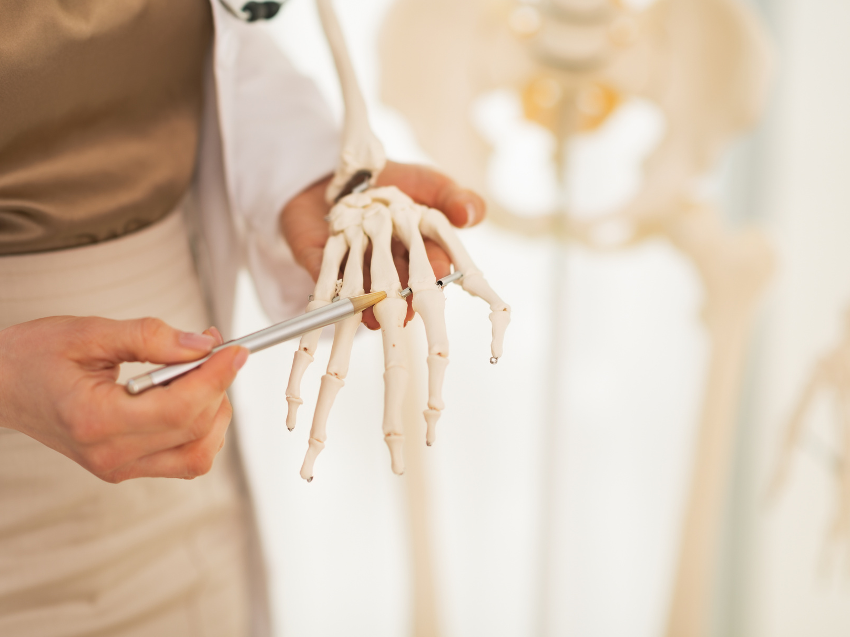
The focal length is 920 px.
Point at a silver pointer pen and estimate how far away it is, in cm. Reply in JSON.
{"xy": [275, 335], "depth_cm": 35.9}
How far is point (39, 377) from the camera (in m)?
0.342
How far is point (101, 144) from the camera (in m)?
0.495
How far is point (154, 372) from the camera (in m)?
0.340
